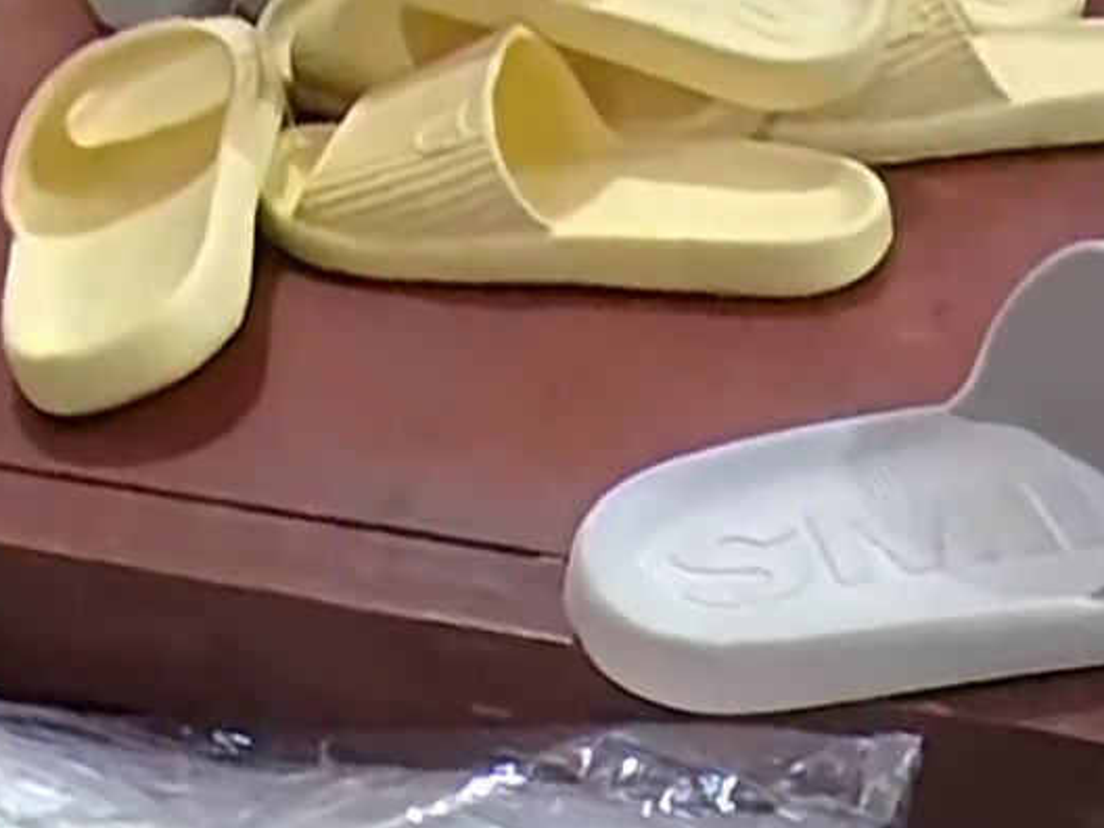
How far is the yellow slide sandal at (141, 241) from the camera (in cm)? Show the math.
Edges: (138, 25), (136, 401)
True span: about 14.3 cm
Span in the image = sqrt((138 - 136)^2 + (401 - 25)^2) = 376 px
Focal length: about 1590 px
Distance = focal length * true span / span in the image = 1590 * 14.3 / 376 = 60.5 cm
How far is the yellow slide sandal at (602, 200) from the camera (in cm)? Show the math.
Edges: (265, 180), (891, 208)
True span: about 23.4 cm
Span in the image = sqrt((891 - 265)^2 + (208 - 180)^2) = 627 px
Distance = focal length * true span / span in the image = 1590 * 23.4 / 627 = 59.3 cm
